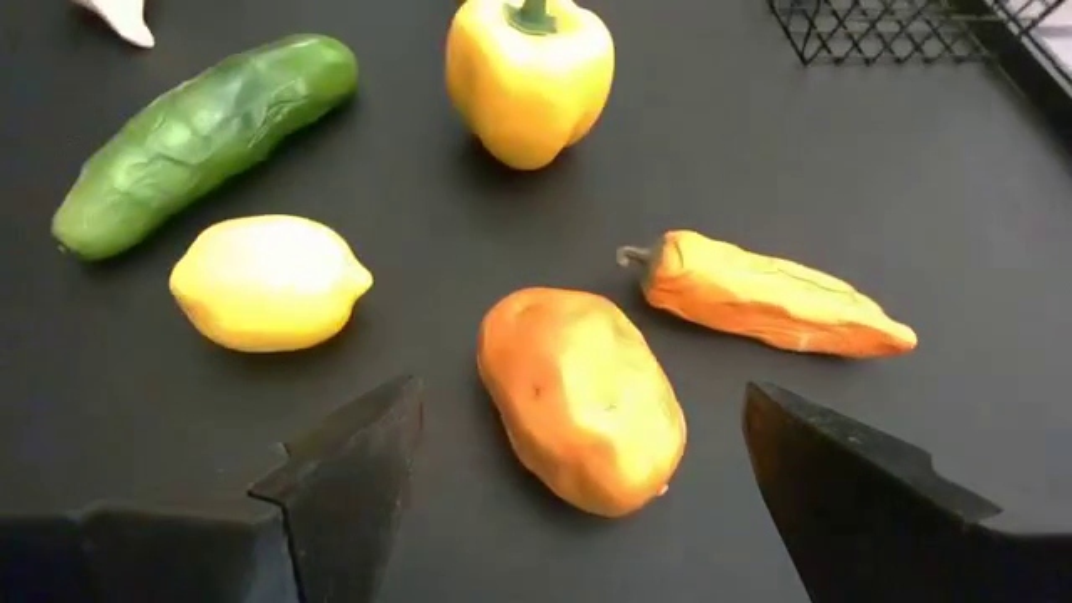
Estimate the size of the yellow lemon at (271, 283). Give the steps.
True size ≈ 5.2 cm
Edges: (271, 215), (271, 350)
Size in pixels = 350 − 215 = 135 px
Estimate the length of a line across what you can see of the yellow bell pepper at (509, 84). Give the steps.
True size ≈ 7.7 cm
Edges: (448, 84), (610, 84)
Size in pixels = 610 − 448 = 162 px
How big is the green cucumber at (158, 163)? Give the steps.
True size ≈ 15.7 cm
Edges: (53, 234), (340, 42)
Size in pixels = √((340 − 53)² + (234 − 42)²) = 345 px
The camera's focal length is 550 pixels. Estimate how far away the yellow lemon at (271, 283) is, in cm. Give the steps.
Distance from the camera = focal length × true size ÷ size in pixels = 550 × 5.2 ÷ 135 = 21.2 cm
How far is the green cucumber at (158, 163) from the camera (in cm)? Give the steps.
Distance from the camera = focal length × true size ÷ size in pixels = 550 × 15.7 ÷ 345 = 25.0 cm
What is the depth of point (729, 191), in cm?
30.6
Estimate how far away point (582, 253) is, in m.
0.273
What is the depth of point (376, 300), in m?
0.247
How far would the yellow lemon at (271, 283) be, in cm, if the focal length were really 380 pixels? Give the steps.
Distance from the camera = focal length × true size ÷ size in pixels = 380 × 5.2 ÷ 135 = 14.6 cm
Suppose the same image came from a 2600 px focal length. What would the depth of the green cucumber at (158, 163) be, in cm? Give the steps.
Distance from the camera = focal length × true size ÷ size in pixels = 2600 × 15.7 ÷ 345 = 118.3 cm
